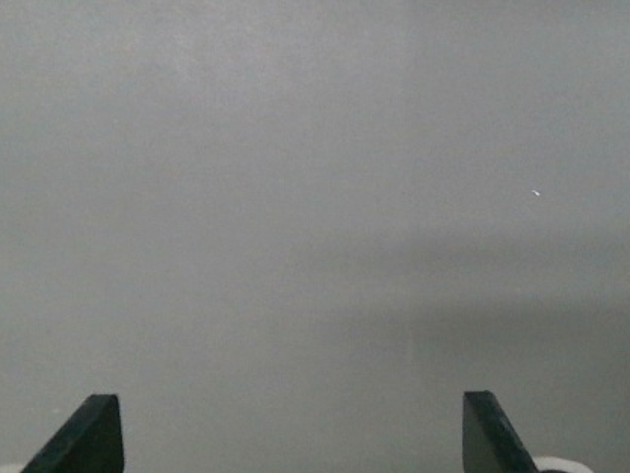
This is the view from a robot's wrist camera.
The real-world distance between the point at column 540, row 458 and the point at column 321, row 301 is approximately 25.9 cm.
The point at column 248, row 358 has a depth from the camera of 61.5 cm.
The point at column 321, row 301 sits 59.7 cm from the camera.
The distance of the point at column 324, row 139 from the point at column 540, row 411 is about 36.0 cm.
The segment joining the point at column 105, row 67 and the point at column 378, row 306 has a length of 35.5 cm.
